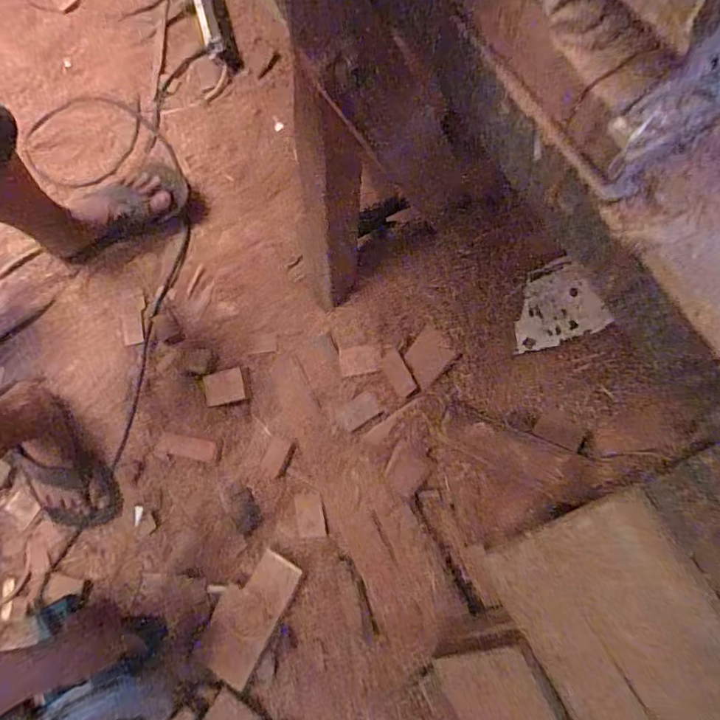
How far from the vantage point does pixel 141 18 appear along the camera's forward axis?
3.621 ft

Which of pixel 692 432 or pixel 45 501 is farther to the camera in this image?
pixel 45 501

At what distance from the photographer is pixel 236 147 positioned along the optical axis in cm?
100.6

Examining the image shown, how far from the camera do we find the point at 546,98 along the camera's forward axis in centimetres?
22.5

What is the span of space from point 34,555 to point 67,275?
0.503 metres

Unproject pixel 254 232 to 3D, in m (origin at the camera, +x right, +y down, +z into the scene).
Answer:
(-0.207, -0.252, 0.957)

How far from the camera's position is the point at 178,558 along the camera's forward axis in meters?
0.799

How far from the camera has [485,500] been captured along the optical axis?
65.2cm

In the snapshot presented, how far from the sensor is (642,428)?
0.534 meters

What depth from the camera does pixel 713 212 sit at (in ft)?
0.706

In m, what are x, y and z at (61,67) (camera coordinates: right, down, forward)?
(-0.650, -0.637, 1.058)

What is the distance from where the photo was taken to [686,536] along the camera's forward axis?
1.559ft

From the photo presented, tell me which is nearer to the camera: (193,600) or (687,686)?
(687,686)

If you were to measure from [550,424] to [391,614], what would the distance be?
34.6cm

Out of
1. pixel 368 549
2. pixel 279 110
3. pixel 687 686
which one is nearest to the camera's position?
pixel 687 686

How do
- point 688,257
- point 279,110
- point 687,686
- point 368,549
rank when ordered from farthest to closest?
point 279,110
point 368,549
point 687,686
point 688,257

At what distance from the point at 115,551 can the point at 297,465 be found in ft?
1.155

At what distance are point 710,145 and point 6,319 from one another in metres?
1.068

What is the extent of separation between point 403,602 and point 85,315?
0.746m

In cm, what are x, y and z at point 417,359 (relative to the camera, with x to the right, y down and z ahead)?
(7.9, -0.1, 67.3)

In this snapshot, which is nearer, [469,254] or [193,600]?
[469,254]

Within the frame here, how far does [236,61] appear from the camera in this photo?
1.037 metres

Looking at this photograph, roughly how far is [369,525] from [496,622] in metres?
0.206
